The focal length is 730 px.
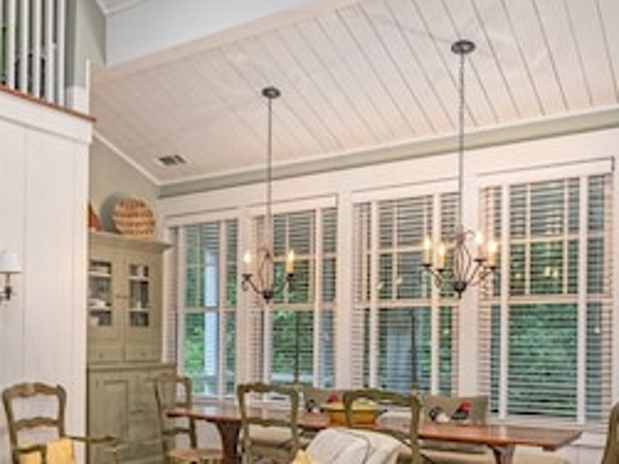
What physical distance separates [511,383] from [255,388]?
2.09 m

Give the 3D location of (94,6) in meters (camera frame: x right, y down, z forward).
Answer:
(-1.43, -1.48, 4.90)

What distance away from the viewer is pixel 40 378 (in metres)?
4.16

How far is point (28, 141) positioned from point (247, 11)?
1.48 metres

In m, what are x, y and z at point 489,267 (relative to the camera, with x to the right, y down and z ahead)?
(1.16, 0.28, 5.41)

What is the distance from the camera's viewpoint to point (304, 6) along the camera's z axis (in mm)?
4350

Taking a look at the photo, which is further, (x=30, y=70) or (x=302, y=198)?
(x=302, y=198)

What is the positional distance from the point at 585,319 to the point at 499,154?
4.40ft

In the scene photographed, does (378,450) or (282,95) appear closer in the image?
(378,450)

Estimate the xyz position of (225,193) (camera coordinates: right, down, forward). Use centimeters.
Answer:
(-81, -35, 701)

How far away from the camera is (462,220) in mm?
6042

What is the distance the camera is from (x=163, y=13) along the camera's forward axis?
478 centimetres

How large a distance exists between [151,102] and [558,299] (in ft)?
11.2

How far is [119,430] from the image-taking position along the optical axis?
212 inches

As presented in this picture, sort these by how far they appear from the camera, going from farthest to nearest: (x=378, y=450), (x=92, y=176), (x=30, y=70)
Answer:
(x=92, y=176) > (x=30, y=70) > (x=378, y=450)

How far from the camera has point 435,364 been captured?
5.95 m

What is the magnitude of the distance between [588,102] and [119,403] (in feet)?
12.8

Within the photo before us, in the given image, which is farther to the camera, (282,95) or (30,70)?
(282,95)

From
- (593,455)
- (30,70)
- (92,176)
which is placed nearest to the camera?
(30,70)

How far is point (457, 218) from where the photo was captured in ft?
19.9

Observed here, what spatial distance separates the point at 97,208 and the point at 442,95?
2976 mm

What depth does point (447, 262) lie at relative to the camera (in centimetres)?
522

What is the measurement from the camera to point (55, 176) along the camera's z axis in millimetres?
4415
